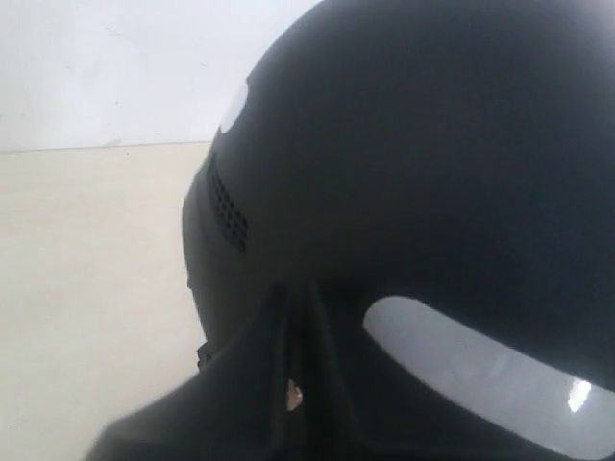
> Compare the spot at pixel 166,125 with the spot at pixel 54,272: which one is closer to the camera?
spot at pixel 54,272
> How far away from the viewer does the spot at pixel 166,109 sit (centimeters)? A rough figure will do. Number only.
58
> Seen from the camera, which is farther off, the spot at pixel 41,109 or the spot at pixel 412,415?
spot at pixel 41,109
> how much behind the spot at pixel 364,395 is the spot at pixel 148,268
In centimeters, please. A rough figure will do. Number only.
42
